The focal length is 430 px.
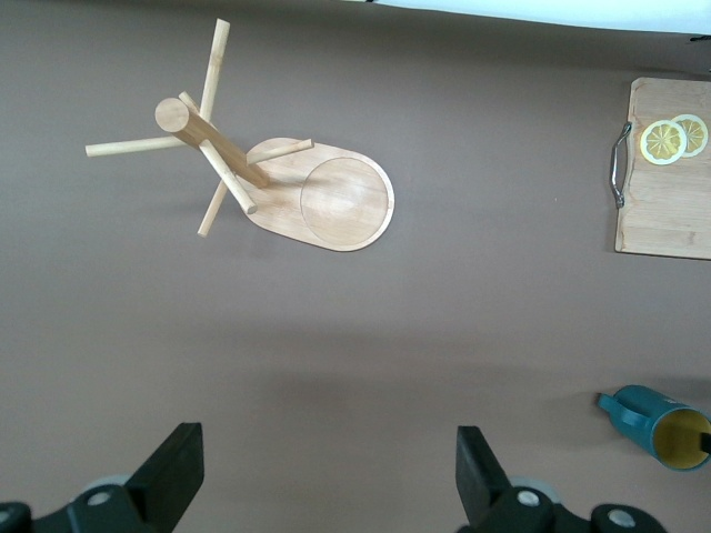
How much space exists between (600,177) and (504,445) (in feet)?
1.322

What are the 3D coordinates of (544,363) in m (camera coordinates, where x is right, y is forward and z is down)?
(0.264, 0.609, 0.131)

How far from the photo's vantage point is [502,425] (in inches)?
24.12

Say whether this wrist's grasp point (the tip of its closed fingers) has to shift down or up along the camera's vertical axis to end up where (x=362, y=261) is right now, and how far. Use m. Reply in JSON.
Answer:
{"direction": "up", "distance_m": 0.076}

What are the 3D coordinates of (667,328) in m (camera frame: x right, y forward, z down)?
(0.440, 0.609, 0.081)

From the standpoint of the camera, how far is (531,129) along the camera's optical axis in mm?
592

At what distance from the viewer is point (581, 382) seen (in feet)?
2.007

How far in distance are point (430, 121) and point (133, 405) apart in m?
0.575

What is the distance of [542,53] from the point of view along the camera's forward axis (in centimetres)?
58.6

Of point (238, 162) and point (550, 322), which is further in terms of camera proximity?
point (550, 322)

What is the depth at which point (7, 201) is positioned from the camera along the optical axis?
23.13 inches

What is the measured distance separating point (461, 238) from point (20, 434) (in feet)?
2.229

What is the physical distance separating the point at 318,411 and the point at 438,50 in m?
0.527

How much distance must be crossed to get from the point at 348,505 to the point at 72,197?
0.581m

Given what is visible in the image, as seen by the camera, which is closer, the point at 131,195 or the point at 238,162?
the point at 238,162

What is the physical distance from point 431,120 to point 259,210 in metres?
0.267

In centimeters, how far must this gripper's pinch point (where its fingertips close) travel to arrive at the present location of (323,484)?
51.2

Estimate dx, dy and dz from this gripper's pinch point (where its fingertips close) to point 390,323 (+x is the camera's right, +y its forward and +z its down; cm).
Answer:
(5.4, 43.9, 1.1)

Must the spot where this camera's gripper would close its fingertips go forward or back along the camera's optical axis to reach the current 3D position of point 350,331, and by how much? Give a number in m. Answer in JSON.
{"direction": "forward", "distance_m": 0.439}

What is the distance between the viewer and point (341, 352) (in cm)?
60.4

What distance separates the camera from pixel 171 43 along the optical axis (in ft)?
1.902

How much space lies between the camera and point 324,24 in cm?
58.1

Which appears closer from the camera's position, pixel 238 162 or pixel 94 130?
pixel 238 162

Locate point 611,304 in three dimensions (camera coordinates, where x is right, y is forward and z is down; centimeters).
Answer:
(35.8, 60.6, 4.8)

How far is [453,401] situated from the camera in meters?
0.610
